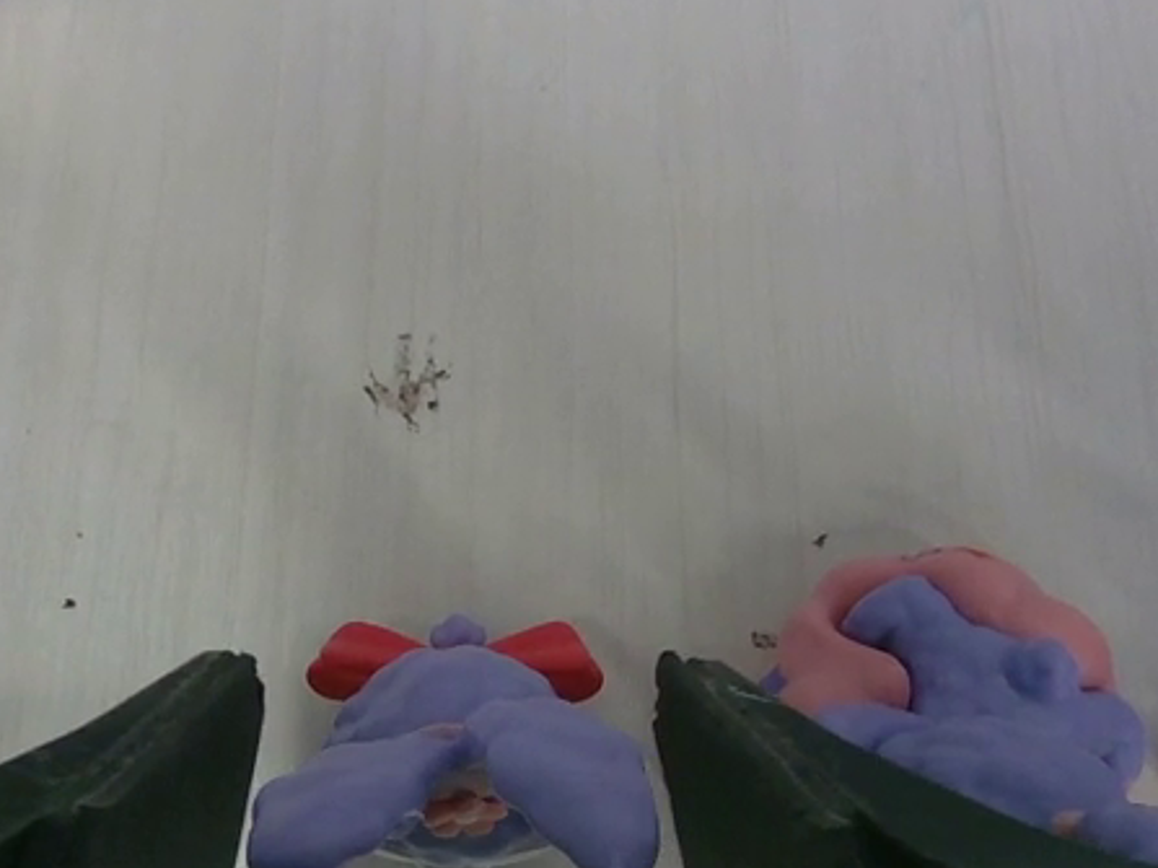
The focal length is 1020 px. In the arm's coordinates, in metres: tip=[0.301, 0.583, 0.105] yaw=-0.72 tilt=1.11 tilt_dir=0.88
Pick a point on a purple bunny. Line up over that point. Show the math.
Purple bunny: pixel (462, 765)
Spot straight below the gripper: (450, 650)
Offset right in the image: about 0.005 m
Offset up in the image: about -0.018 m
Image right, in the arm's axes = (cos(yaw), sin(yaw)) = (cos(-0.72), sin(-0.72)) = (0.752, -0.659)
Image up, in the arm's axes = (-sin(yaw), cos(yaw)) = (0.659, 0.752)
Move = offset right * image right + offset up * image up = 0.005 * (0.752, -0.659) + (-0.018) * (0.659, 0.752) = (-0.008, -0.017) m
Target = tip + move = (0.301, 0.583) + (-0.008, -0.017) = (0.293, 0.566) m
Distance to move = sqrt((-0.008)^2 + (-0.017)^2) = 0.019 m
Lined up already (within 0.02 m)? 0.019 < 0.02, so yes
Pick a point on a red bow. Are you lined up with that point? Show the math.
Red bow: pixel (358, 649)
Spot straight below the gripper: (450, 650)
Offset right in the image: about -0.013 m
Offset up in the image: about -0.002 m
Image right, in the arm's axes = (cos(yaw), sin(yaw)) = (cos(-0.72), sin(-0.72)) = (0.752, -0.659)
Image up, in the arm's axes = (-sin(yaw), cos(yaw)) = (0.659, 0.752)
Move = offset right * image right + offset up * image up = -0.013 * (0.752, -0.659) + (-0.002) * (0.659, 0.752) = (-0.011, 0.007) m
Target = tip + move = (0.301, 0.583) + (-0.011, 0.007) = (0.290, 0.590) m
Distance to move = sqrt((-0.011)^2 + 0.007^2) = 0.013 m
Lined up (within 0.02 m)? 0.013 < 0.02, so yes
